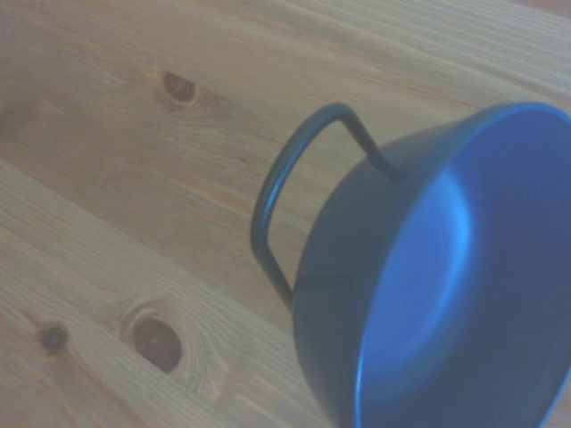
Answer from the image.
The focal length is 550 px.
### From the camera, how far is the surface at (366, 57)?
11.4 inches

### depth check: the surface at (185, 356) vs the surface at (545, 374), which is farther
The surface at (185, 356)

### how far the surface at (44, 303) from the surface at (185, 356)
3.5 inches

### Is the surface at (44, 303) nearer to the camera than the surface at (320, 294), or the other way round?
The surface at (320, 294)

